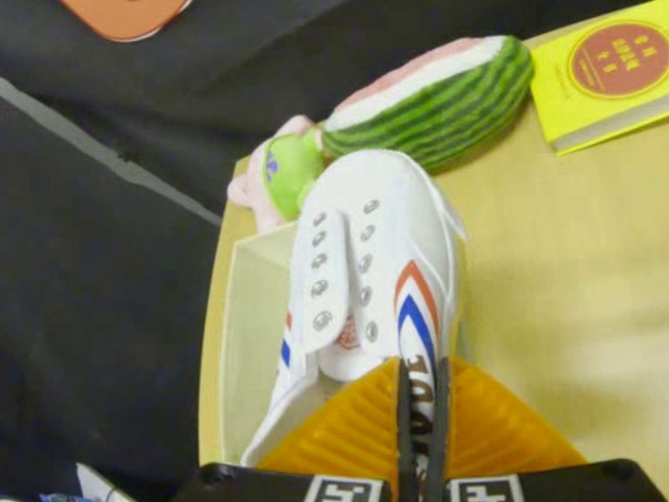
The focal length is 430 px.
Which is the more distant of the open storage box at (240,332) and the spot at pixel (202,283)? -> The spot at pixel (202,283)
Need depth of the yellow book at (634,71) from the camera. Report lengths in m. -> 0.367 m
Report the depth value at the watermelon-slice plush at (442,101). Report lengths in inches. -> 17.4 in
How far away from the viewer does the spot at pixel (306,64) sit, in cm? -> 70.3 cm
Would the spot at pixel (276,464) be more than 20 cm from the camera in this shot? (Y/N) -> N
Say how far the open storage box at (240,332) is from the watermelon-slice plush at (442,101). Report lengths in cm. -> 35.8 cm
